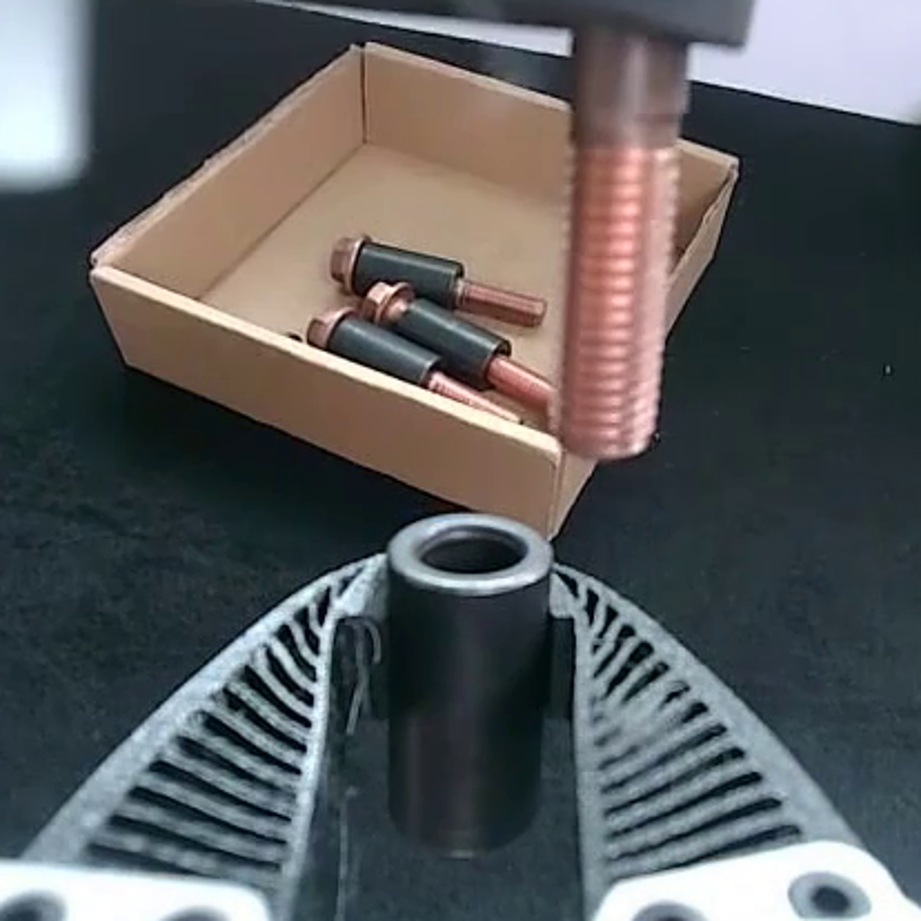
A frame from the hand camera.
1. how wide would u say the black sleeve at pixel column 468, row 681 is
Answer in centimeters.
1.9 centimeters
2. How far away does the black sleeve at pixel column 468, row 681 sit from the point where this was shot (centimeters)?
11.6 centimeters
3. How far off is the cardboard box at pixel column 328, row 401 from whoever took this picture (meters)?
0.291 meters
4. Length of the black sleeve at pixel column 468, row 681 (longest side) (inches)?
1.6 inches
